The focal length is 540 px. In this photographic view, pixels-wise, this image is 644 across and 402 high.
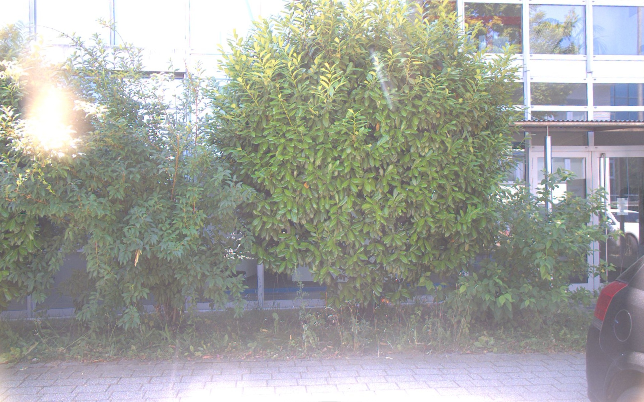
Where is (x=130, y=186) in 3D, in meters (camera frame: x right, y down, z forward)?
(-1.74, -0.10, 4.79)

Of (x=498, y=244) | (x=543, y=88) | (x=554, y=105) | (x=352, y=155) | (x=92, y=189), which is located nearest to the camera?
(x=92, y=189)

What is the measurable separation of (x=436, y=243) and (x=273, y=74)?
236 cm

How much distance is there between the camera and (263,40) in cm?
536

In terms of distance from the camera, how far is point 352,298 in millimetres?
5673

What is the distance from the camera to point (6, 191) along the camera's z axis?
4.23 metres

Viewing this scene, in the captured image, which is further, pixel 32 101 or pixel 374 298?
pixel 374 298

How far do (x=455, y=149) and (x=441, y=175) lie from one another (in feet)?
0.88

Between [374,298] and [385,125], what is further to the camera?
[374,298]

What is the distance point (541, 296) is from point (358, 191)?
2479 millimetres

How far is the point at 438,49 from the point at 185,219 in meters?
2.86

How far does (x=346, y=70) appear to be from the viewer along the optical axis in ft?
17.1

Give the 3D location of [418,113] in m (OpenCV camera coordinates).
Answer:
(0.87, -0.77, 5.18)

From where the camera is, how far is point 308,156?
505cm

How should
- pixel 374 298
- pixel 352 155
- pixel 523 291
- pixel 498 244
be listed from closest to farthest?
pixel 352 155 → pixel 523 291 → pixel 374 298 → pixel 498 244

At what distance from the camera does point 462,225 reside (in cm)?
527

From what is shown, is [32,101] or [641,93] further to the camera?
[641,93]

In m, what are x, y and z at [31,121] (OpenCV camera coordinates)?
(-2.59, -0.64, 4.74)

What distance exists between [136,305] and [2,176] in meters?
1.81

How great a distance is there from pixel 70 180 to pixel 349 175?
93.1 inches

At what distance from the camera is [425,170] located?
5.21m

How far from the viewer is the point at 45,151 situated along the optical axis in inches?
165

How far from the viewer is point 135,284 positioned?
4854 mm
